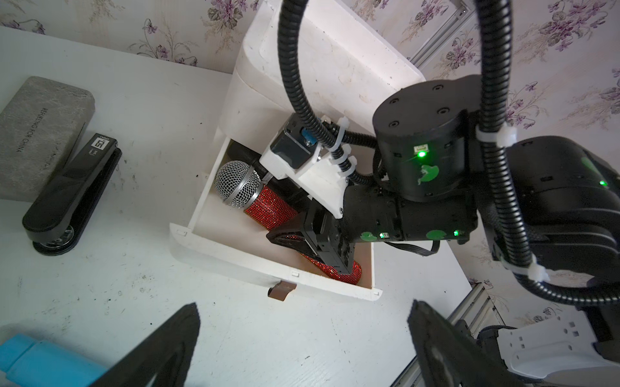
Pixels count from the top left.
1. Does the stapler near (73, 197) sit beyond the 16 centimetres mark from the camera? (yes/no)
yes
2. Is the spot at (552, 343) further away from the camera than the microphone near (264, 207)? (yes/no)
yes
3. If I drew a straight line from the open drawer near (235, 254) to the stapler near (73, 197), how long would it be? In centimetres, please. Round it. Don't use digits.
twenty-one centimetres
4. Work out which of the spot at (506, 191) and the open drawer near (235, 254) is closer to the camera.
the spot at (506, 191)
